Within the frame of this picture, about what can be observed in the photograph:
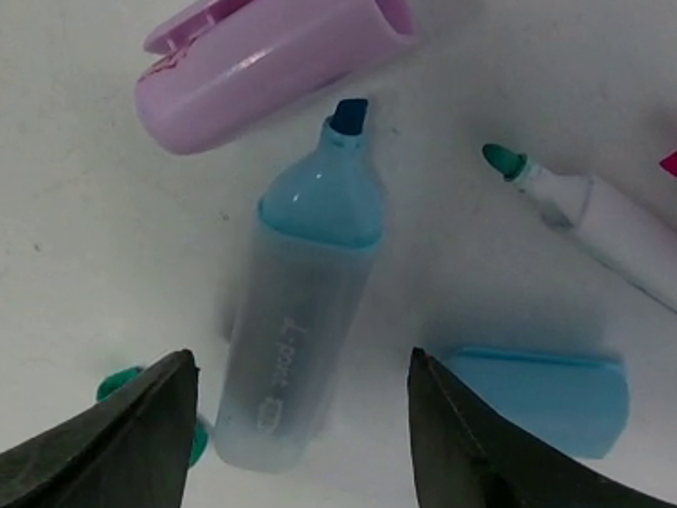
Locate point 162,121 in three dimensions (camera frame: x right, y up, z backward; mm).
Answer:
(-25, 19, -103)

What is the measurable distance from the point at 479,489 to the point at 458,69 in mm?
67

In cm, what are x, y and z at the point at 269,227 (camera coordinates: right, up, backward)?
(-1.2, 0.5, -12.6)

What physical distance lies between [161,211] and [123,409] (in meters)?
0.044

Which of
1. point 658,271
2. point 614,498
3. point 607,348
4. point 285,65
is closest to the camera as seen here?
point 614,498

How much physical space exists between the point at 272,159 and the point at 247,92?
1.11 inches

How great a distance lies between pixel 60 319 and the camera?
161mm

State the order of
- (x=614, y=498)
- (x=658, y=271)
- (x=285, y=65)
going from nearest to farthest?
(x=614, y=498)
(x=285, y=65)
(x=658, y=271)

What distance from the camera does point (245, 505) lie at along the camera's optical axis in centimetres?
21.1

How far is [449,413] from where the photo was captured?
0.351 feet

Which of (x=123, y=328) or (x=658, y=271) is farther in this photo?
(x=123, y=328)

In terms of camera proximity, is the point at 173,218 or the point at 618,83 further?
the point at 173,218

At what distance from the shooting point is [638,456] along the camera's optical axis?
0.184 m

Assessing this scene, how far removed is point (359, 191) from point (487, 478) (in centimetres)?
5.7

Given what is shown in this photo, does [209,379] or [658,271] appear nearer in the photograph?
[658,271]

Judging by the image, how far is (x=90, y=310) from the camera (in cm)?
15.8

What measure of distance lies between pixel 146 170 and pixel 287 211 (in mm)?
30

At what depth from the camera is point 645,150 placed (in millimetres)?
124

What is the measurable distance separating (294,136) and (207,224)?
1.07 inches

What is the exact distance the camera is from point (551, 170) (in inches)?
5.01

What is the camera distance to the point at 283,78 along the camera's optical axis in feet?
0.333

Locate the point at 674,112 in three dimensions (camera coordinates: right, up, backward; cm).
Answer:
(5.6, 2.3, -11.9)

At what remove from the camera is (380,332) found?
15.7 centimetres
